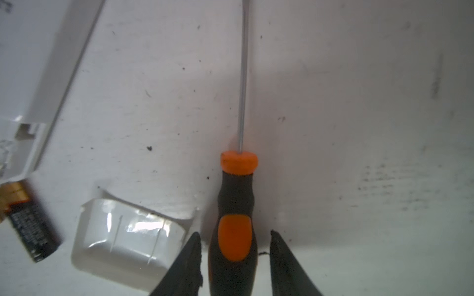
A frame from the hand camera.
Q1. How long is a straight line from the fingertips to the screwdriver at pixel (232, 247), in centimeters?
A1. That's about 1.8 cm.

